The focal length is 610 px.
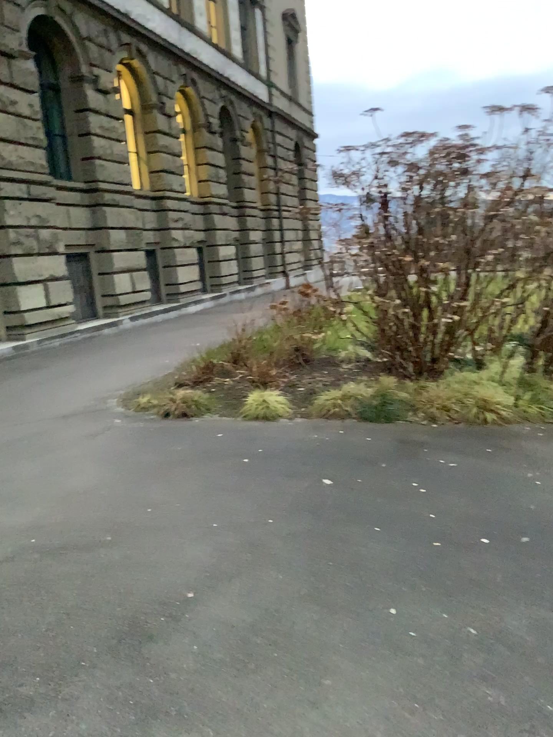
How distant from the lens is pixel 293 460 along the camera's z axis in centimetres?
444

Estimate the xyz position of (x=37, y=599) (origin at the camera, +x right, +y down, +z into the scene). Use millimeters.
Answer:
(-1108, 1112, 2857)

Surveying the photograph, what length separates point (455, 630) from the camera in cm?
246

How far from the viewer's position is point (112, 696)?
2.20 metres

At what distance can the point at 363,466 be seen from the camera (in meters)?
4.26

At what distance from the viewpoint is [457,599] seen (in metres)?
2.68

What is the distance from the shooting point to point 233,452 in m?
4.70

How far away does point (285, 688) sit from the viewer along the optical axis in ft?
7.17

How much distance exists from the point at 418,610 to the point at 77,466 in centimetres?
292

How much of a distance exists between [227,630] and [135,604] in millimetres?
489

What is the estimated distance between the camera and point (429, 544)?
10.4 feet

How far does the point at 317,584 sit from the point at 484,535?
3.23ft

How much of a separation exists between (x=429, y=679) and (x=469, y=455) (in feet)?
7.72

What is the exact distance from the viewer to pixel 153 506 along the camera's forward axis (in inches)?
150

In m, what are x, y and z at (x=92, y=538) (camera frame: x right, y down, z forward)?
(-1.02, 1.00, 3.43)

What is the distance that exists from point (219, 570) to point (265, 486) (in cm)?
105

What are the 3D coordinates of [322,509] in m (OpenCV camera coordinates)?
(0.28, 0.88, 3.62)
